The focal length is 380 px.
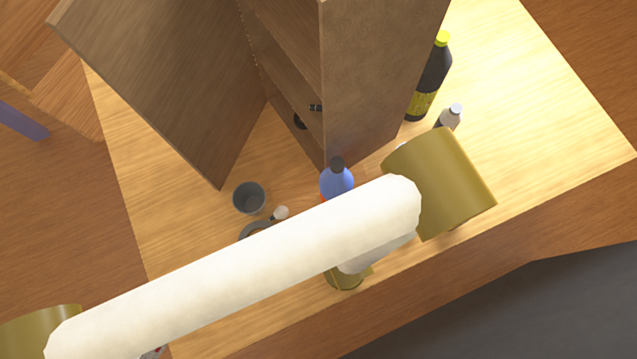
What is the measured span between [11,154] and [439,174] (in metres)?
2.40

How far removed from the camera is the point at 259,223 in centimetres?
97.5

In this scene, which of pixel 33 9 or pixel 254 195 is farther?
pixel 33 9

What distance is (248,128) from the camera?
104.6 centimetres

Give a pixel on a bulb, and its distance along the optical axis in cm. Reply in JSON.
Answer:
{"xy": [279, 213], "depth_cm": 97.0}

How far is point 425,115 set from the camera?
1072 mm

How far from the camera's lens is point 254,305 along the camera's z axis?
938 millimetres

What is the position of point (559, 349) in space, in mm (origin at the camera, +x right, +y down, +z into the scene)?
(401, 282, 636)

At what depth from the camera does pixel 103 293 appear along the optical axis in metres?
1.78

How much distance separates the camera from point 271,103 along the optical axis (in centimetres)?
109.7

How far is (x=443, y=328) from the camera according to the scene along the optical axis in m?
1.23

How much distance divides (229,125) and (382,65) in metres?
0.44

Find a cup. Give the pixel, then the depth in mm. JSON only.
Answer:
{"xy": [249, 199], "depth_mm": 1016}

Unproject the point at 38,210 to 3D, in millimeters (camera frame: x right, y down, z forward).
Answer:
(-1402, 155, 1913)

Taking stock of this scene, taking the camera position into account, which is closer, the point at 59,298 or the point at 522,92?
the point at 522,92

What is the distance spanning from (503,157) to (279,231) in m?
0.87

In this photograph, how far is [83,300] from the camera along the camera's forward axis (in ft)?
5.82

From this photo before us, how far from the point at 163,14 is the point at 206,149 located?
0.34 metres

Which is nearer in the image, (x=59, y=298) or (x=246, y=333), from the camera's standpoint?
(x=246, y=333)

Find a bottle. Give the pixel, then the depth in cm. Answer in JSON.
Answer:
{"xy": [431, 78], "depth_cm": 86.7}
